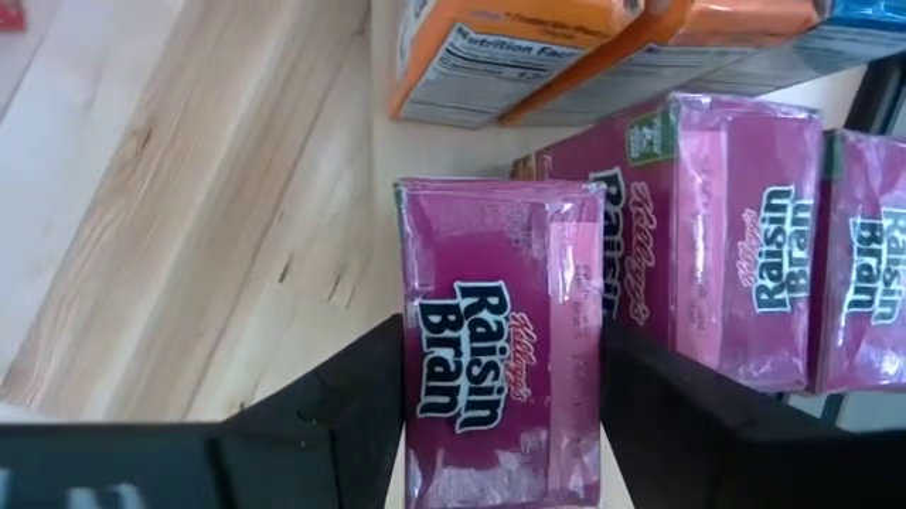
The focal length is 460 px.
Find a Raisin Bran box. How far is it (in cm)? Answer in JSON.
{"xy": [501, 235], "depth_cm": 9.2}
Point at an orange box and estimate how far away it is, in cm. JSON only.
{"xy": [483, 48], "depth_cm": 11.9}
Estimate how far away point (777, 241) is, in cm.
11.1
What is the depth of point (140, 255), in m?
0.218
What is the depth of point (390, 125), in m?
0.205
